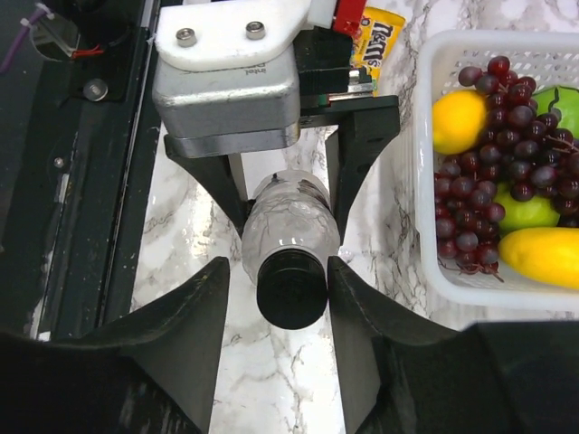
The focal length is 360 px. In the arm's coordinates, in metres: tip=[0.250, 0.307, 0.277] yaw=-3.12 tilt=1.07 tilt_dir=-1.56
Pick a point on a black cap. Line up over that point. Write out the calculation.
Black cap: pixel (290, 289)
Spot straight below the gripper: (277, 265)
Offset right in the image: about 0.005 m
Offset up in the image: about -0.010 m
Image right, in the arm's axes = (cos(yaw), sin(yaw)) = (cos(-3.12), sin(-3.12)) = (-1.000, -0.022)
Image up, in the arm's axes = (-sin(yaw), cos(yaw)) = (0.022, -1.000)
Move = offset right * image right + offset up * image up = 0.005 * (-1.000, -0.022) + (-0.010) * (0.022, -1.000) = (-0.005, 0.010) m
Target = tip + move = (0.250, 0.307) + (-0.005, 0.010) = (0.245, 0.317) m
Distance to move = sqrt((-0.005)^2 + 0.010^2) = 0.011 m
Lined up before the move (within 0.02 m)? 0.011 < 0.02, so yes
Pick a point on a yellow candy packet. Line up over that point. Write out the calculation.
Yellow candy packet: pixel (378, 32)
Spot straight below the gripper: (277, 265)
Offset right in the image: about 0.124 m
Offset up in the image: about 0.307 m
Image right, in the arm's axes = (cos(yaw), sin(yaw)) = (cos(-3.12), sin(-3.12)) = (-1.000, -0.022)
Image up, in the arm's axes = (-sin(yaw), cos(yaw)) = (0.022, -1.000)
Move = offset right * image right + offset up * image up = 0.124 * (-1.000, -0.022) + 0.307 * (0.022, -1.000) = (-0.117, -0.310) m
Target = tip + move = (0.250, 0.307) + (-0.117, -0.310) = (0.133, -0.003) m
Distance to move = sqrt((-0.117)^2 + (-0.310)^2) = 0.331 m
Lined up before the move (within 0.02 m)? 0.331 >= 0.02, so no
